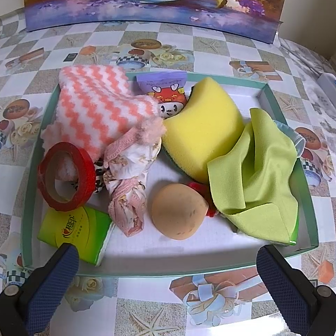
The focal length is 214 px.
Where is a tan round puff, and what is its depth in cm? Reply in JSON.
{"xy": [178, 212], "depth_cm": 18.3}
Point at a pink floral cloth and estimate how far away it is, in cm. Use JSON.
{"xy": [126, 177], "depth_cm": 16.8}
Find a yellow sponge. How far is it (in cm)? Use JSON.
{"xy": [204, 128], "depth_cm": 18.7}
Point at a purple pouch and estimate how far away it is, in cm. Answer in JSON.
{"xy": [162, 86], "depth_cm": 21.9}
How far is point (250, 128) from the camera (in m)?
0.202
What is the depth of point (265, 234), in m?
0.173
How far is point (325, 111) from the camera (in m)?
0.301
